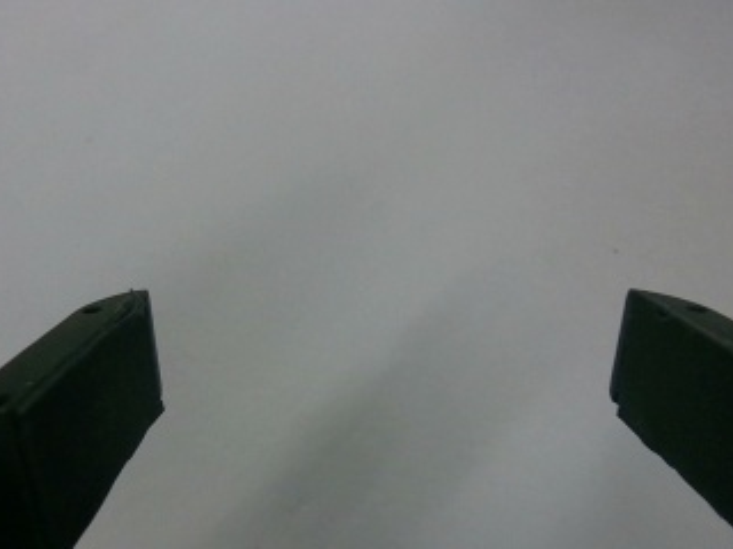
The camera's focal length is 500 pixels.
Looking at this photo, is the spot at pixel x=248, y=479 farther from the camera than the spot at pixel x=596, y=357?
nope
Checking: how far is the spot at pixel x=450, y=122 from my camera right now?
The depth is 9 inches.
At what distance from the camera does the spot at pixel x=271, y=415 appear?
Close to 6 inches.
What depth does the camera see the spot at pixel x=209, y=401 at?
Looks like 6 inches.
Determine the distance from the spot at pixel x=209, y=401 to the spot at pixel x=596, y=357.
I get 5 inches.
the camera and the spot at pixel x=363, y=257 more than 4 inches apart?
yep
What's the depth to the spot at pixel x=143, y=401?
Roughly 3 inches.
